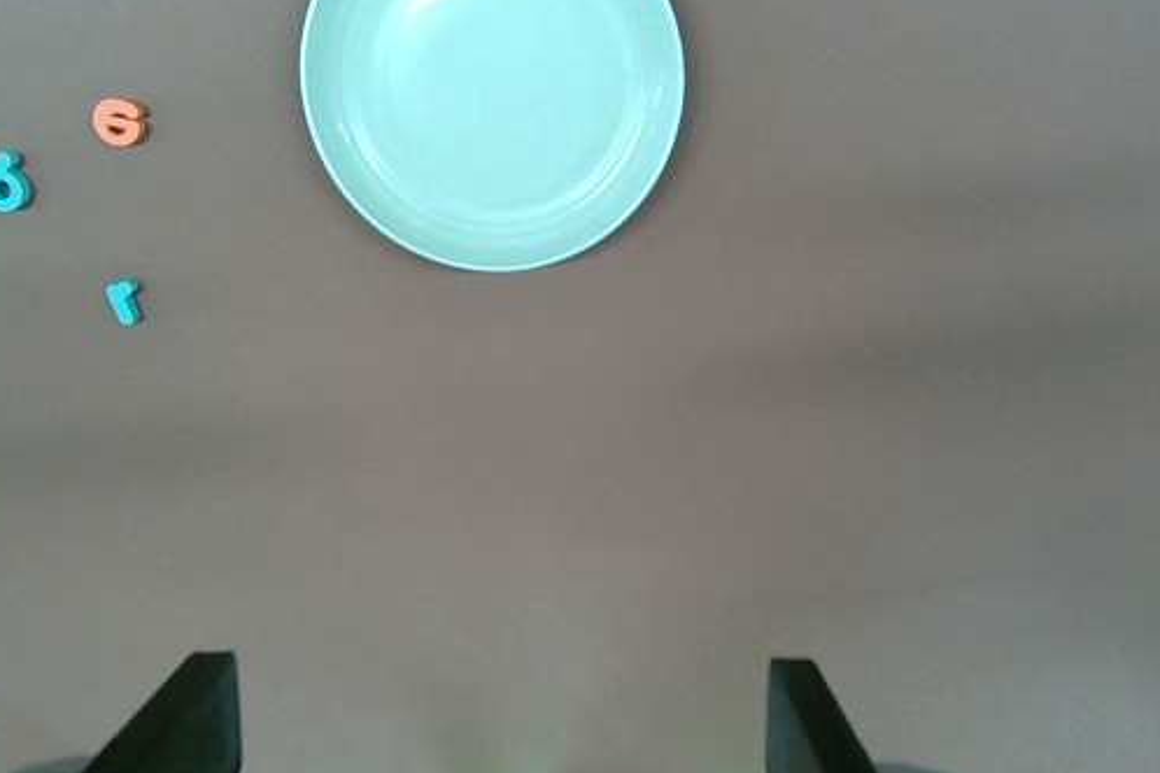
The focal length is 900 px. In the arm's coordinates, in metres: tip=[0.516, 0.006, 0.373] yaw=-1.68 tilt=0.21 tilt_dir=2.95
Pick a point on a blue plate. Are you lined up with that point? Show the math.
Blue plate: pixel (497, 57)
Spot straight below the gripper: (555, 253)
Offset right in the picture ≈ -0.029 m
Offset up in the picture ≈ 0.103 m
Picture right, in the arm's axes = (cos(yaw), sin(yaw)) = (cos(-1.68), sin(-1.68)) = (-0.109, -0.994)
Picture up, in the arm's axes = (-sin(yaw), cos(yaw)) = (0.994, -0.109)
Move = offset right * picture right + offset up * picture up = -0.029 * (-0.109, -0.994) + 0.103 * (0.994, -0.109) = (0.106, 0.018) m
Goal = tip + move = (0.516, 0.006) + (0.106, 0.018) = (0.622, 0.024) m
Distance to move = sqrt(0.106^2 + 0.018^2) = 0.108 m
Lined up (within 0.02 m)? 0.108 >= 0.02, so no
